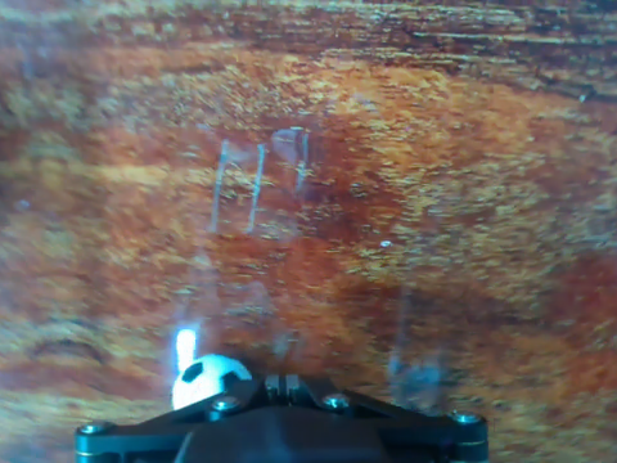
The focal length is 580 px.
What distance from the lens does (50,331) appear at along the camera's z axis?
264 mm

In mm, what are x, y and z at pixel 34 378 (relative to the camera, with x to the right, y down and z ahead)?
(-129, 69, 271)

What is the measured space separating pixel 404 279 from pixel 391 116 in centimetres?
6.9

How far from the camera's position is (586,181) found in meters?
0.236

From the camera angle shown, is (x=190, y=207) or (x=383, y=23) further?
(x=190, y=207)

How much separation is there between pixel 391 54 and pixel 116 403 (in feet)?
0.651

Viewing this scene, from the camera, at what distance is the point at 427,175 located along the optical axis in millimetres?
237

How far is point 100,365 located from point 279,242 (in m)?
0.103

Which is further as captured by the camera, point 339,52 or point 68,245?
point 68,245

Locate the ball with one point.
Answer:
(208, 381)

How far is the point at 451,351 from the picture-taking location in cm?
25.8

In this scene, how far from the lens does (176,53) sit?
0.228 m

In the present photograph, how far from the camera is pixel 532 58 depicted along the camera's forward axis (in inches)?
8.81

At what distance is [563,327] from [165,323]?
6.83 inches

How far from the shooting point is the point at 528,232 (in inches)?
9.54

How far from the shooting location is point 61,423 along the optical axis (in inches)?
10.92

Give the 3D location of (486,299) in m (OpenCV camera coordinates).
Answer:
(0.076, 0.029, 0.251)
